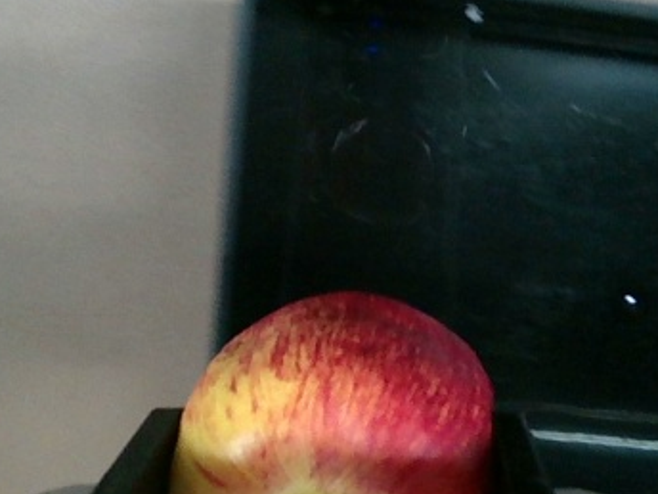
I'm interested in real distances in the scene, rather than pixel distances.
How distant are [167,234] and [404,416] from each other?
21.3 centimetres

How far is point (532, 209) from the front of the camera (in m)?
0.307

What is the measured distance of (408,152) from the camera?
11.97 inches

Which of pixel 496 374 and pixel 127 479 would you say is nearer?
pixel 127 479

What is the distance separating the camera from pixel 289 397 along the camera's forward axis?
0.134 metres

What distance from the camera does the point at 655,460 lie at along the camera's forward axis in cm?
33.4

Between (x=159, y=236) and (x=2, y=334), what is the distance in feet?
0.287

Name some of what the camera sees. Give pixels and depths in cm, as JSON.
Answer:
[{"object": "apple", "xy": [337, 470], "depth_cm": 13.1}]

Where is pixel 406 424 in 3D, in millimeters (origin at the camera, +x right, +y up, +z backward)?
(14, -31, -132)

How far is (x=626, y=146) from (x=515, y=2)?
121mm

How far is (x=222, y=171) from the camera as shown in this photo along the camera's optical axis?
1.038 ft

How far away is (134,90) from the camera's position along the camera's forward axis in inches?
12.16

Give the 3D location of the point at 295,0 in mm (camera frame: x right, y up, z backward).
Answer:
(-11, 82, -242)

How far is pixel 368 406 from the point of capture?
0.133 m

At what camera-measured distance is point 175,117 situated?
311 millimetres

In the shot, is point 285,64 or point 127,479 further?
point 285,64

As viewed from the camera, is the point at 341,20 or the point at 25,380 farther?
the point at 25,380

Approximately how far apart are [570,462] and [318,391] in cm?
24.3
